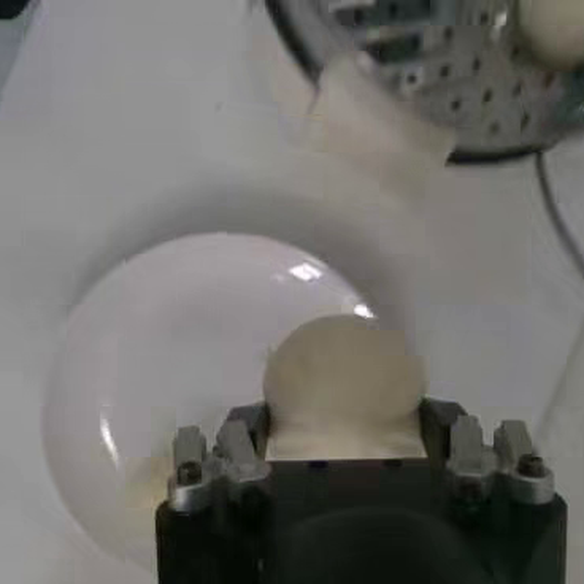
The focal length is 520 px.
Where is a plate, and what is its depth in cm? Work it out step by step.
Location: (140, 381)
Edge pixels: (62, 495), (282, 245)
Size in pixels = sqrt((282 - 62)**2 + (495 - 245)**2) = 333 px
Physical size ~ 28.4 cm
Distance = focal length * physical size / size in pixels = 520 * 28.4 / 333 = 44.3 cm
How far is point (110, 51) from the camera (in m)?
0.44
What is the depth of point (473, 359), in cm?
53.9
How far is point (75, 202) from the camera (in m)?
0.45
